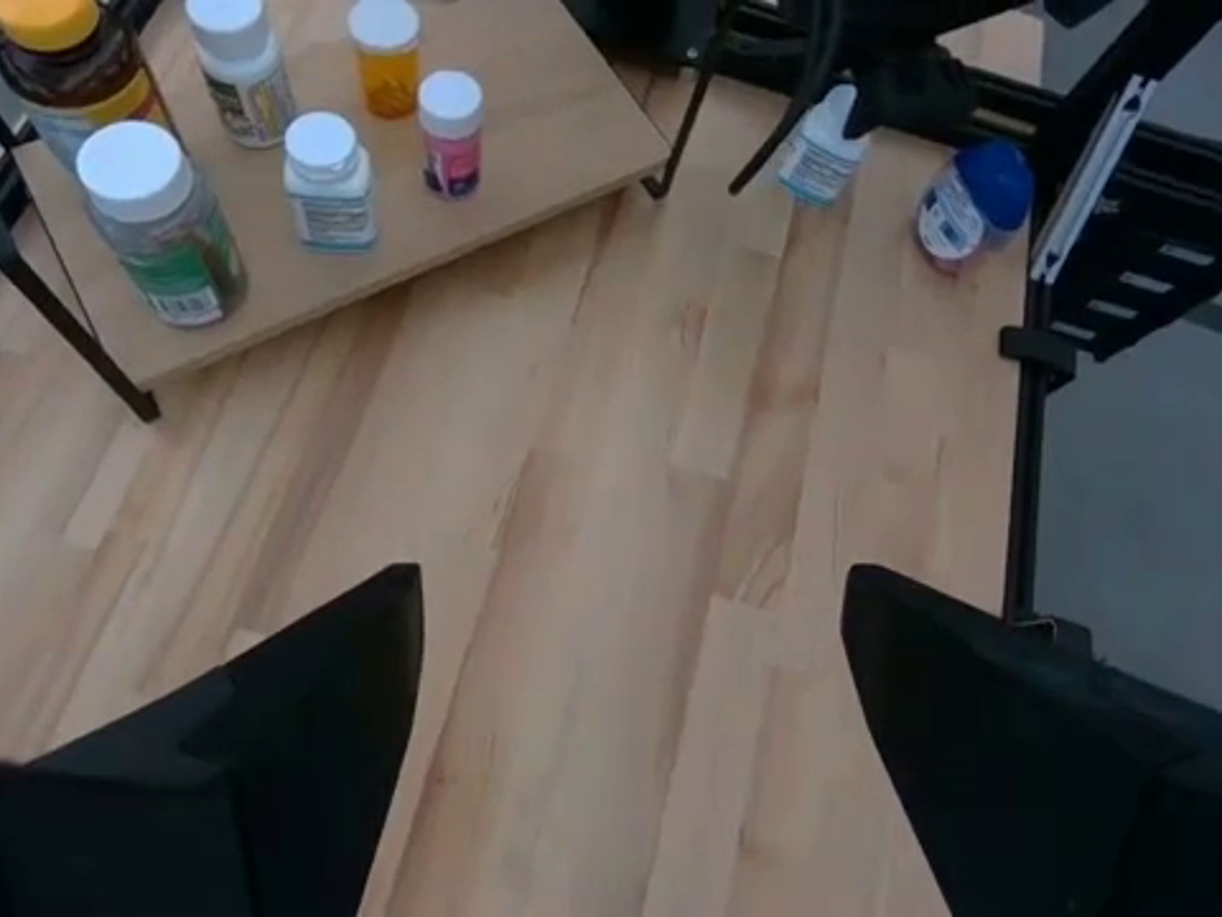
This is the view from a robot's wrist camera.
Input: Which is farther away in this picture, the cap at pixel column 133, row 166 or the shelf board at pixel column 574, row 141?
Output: The shelf board is the farther one.
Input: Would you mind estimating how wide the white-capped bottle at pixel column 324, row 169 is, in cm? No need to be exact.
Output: 5 centimetres wide.
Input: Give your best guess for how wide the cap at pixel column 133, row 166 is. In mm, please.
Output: 49 millimetres wide.
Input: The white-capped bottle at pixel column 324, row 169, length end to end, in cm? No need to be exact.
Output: close to 9 centimetres
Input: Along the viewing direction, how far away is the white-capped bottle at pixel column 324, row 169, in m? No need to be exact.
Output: Its depth is about 0.46 metres.
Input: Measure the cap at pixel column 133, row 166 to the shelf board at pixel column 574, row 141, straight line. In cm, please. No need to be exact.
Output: My estimate is 30 centimetres.
